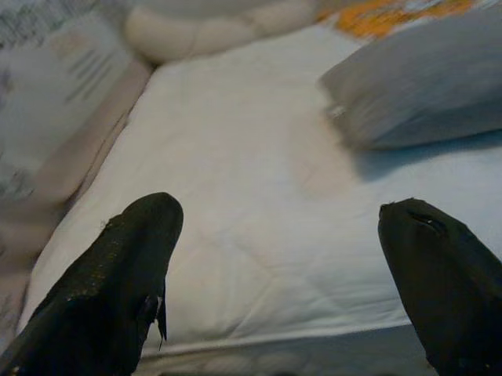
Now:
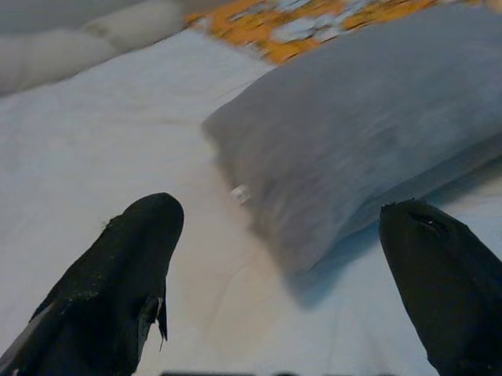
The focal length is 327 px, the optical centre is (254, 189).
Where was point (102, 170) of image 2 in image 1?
[242, 107]
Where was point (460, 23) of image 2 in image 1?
out of view
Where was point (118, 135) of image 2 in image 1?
[255, 90]
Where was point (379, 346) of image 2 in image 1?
hidden
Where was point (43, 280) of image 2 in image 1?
[204, 155]
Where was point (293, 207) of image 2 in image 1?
[368, 109]
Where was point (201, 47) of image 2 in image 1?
[326, 37]
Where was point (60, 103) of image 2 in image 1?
[214, 68]
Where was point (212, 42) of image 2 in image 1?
[337, 34]
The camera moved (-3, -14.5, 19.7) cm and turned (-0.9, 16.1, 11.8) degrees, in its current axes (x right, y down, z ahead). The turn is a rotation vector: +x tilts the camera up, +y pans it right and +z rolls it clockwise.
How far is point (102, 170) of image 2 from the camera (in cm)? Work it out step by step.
Same point in image 1: (242, 107)
Lens distortion: small
With the camera's turn undone = (242, 107) rotated by (0.9, -16.1, -11.8) degrees = (128, 111)
Disparity in y = 111 − 170 = -59 px
Pixels from centre = 111 − 189 = -78 px
Depth = (focal length × move down − pixels from centre × move ahead) / disparity = (327 × (-14.5) − (-78) × 19.7) / (-59) = (-4741.5 − (-1536.6)) / (-59) = -3204.9 / (-59) = 54.3 cm
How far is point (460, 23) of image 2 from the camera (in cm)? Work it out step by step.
Same point in image 1: out of view, so can't triangulate
Estimated depth ≈ 36.6 cm
